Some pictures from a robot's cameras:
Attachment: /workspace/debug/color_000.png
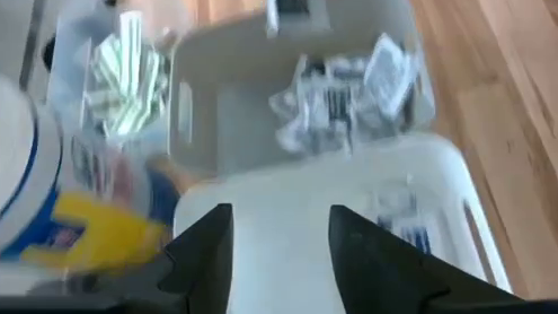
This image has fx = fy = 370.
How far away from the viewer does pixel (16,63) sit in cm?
191.4
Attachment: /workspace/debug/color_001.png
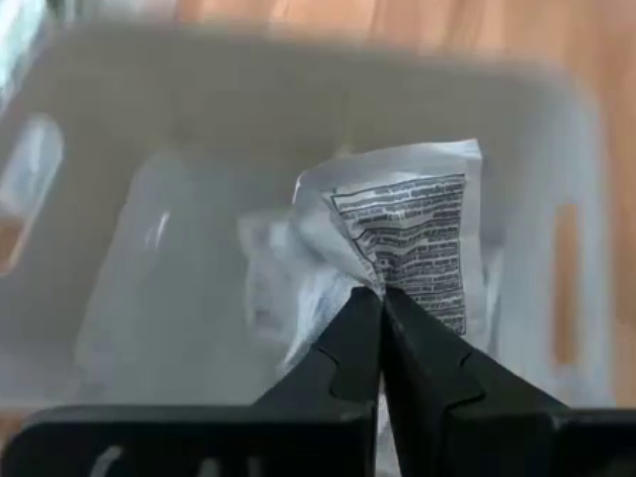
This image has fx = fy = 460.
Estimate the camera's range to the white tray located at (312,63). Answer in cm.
18.6
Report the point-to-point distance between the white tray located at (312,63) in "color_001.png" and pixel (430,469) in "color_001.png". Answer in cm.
15.9
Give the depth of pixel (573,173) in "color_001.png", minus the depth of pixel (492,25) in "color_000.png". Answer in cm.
-17.8
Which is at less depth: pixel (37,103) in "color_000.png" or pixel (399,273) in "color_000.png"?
pixel (399,273) in "color_000.png"
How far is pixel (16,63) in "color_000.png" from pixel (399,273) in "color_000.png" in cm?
242.1
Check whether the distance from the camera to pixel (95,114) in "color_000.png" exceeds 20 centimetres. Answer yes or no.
Yes
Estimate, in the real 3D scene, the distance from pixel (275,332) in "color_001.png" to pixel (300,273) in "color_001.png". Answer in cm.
2.6
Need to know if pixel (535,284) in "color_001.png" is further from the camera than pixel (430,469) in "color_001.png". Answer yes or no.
Yes
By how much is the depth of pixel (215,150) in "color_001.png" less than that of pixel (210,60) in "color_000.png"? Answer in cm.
11.3
